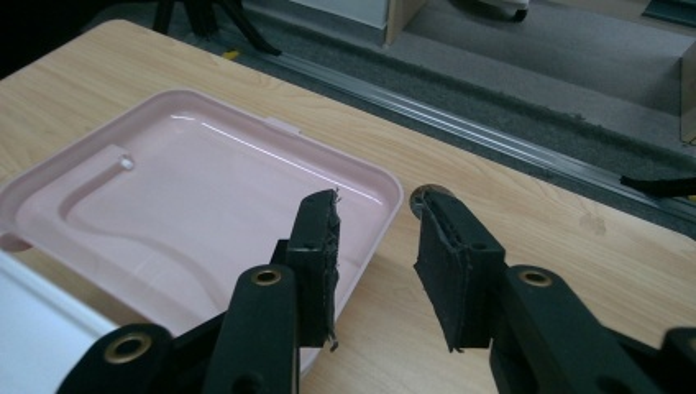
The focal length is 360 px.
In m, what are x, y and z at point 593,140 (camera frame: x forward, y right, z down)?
(1.223, 0.849, -0.194)

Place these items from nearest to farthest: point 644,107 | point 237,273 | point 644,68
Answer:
point 237,273, point 644,107, point 644,68

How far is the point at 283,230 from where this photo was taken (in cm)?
24.0

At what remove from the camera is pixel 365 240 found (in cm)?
23.8

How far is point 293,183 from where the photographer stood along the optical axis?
266 millimetres

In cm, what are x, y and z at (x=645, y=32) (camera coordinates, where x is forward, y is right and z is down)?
(159.7, 134.4, -74.1)

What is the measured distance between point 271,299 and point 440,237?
4.2 cm

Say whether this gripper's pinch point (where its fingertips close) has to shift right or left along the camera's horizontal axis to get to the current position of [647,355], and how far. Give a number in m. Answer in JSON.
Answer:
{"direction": "right", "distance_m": 0.042}

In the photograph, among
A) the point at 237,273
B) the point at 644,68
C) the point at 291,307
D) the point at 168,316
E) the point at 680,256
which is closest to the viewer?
the point at 291,307

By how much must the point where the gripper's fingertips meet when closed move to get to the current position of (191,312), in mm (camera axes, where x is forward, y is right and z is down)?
(84, -95, 58)

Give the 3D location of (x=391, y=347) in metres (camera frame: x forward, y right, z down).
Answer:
(0.280, 0.035, 0.119)

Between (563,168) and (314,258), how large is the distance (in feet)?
4.249

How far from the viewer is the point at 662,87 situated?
138.4 centimetres

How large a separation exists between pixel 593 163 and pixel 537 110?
0.271 m

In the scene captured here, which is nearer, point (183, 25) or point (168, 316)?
point (168, 316)

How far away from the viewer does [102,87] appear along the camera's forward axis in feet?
1.468

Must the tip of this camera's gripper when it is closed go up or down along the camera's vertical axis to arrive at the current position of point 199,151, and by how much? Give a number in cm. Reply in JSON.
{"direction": "up", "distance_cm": 4.2}

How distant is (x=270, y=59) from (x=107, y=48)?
3.365ft

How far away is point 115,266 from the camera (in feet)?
0.690

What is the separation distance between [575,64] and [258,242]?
1.679 metres

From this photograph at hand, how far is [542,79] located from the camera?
4.598 ft

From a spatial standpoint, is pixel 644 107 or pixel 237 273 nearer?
pixel 237 273

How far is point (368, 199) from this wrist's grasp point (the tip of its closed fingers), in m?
0.147

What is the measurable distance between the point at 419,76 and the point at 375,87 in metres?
0.191

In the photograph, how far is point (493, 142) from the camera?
3.975ft

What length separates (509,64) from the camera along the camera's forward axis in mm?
1453

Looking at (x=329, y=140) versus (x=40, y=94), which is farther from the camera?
(x=40, y=94)
